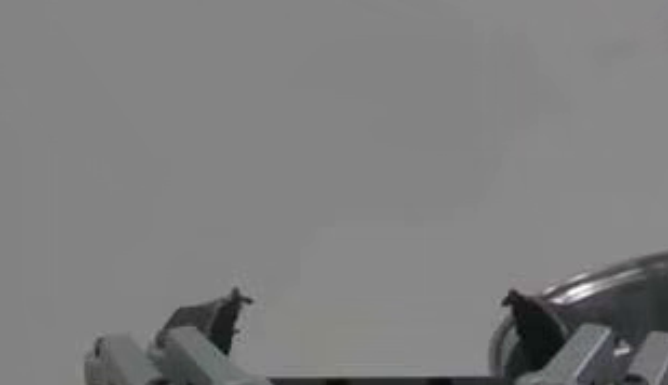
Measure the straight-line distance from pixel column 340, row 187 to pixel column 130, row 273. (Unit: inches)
7.7 in
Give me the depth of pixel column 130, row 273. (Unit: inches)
24.5 in
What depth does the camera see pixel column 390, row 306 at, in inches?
25.3 in
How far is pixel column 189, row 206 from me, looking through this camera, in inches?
24.2 in
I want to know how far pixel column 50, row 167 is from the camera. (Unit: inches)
23.7 in
